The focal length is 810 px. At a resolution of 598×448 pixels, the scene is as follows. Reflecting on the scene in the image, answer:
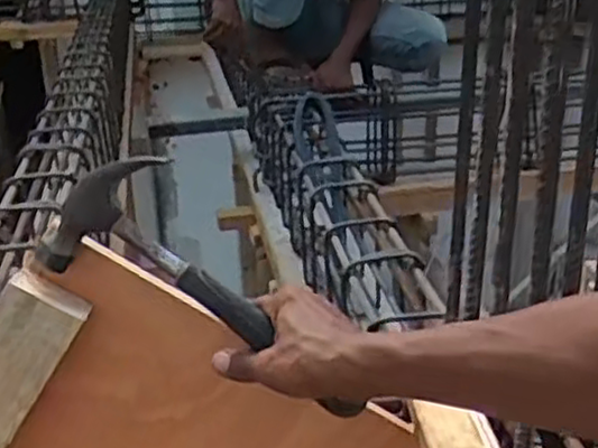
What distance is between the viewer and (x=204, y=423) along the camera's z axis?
0.635 meters

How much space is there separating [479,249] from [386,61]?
1405mm

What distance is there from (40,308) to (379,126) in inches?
56.11

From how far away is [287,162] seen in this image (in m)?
1.768

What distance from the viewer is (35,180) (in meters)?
1.238

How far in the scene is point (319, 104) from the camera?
160.9 cm

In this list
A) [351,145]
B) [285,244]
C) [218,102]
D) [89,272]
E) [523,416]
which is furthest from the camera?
[218,102]

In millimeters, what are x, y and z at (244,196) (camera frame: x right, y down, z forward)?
(-166, -83, 2455)

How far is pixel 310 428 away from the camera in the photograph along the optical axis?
635 millimetres

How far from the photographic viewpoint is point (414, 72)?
1.988 meters

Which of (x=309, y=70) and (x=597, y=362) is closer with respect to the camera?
(x=597, y=362)

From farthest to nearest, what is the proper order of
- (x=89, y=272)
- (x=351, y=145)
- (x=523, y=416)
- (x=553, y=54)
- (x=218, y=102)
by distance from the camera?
(x=218, y=102) → (x=351, y=145) → (x=89, y=272) → (x=553, y=54) → (x=523, y=416)

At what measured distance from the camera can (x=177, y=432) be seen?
2.087ft

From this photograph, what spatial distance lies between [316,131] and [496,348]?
123.0 centimetres

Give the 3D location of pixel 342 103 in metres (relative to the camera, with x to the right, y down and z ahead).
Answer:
(0.098, -0.270, 1.823)

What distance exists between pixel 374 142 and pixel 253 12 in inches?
17.34

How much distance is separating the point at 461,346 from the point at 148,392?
26.9 centimetres

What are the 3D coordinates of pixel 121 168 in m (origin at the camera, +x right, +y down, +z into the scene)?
(-0.120, -0.038, 0.553)

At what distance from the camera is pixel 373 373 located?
0.498 m

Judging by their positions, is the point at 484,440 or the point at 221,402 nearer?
the point at 484,440

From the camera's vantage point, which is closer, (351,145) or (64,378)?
(64,378)

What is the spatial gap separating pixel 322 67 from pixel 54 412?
1417 millimetres

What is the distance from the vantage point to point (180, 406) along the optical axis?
628 millimetres
